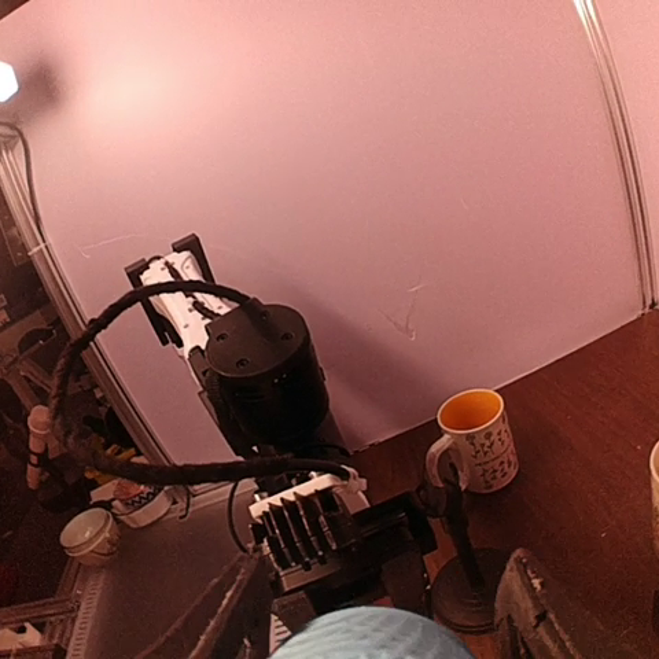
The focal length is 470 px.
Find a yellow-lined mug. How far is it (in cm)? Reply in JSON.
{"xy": [475, 440], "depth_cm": 54.9}
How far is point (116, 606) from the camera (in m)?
0.575
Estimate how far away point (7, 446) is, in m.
2.836
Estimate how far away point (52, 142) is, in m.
0.562
